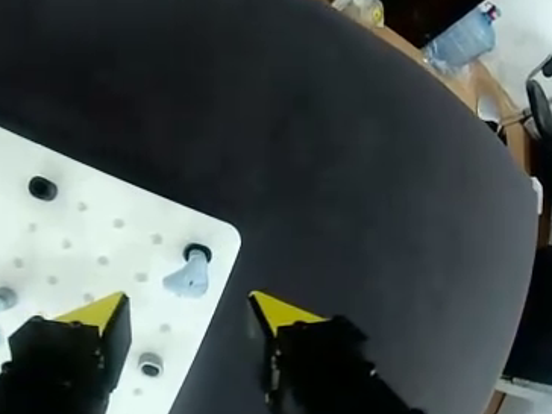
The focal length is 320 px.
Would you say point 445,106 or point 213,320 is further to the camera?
point 445,106

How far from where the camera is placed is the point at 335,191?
0.623 feet

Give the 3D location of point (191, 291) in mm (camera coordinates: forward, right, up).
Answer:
(118, -31, -33)

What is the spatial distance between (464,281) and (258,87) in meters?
0.227

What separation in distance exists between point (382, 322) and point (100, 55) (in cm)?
23.9

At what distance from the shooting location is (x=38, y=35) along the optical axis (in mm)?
130

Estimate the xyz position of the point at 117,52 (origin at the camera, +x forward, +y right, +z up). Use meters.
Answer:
(0.148, -0.085, 0.087)

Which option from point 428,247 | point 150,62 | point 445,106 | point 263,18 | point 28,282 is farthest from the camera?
point 445,106

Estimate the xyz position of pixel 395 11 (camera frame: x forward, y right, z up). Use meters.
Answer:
(1.178, 0.589, 0.836)

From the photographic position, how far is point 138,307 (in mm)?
140

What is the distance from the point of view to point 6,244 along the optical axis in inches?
4.55

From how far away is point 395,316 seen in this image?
0.202 m

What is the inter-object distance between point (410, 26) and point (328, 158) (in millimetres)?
1432

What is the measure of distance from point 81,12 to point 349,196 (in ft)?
0.655

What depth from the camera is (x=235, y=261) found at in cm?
16.4

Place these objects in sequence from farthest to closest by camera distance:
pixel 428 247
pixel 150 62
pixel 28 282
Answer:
pixel 428 247 → pixel 150 62 → pixel 28 282

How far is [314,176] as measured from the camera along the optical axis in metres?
0.185

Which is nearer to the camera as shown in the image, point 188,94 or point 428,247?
point 188,94

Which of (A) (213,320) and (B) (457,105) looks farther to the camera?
(B) (457,105)

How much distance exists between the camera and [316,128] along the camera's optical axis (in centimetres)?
18.9

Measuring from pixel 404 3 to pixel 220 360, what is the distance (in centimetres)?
148.8

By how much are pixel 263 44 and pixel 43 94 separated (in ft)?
0.441

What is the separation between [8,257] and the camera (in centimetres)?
11.5
